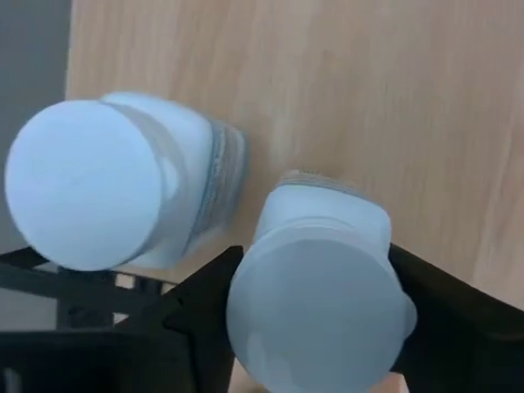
What's the left/right, up/down, in/out move that gets the jaws onto the white bottle at (124, 168)? Reply in plain English.
Head 0.042 m to the left, 0.036 m up and 0.023 m back.

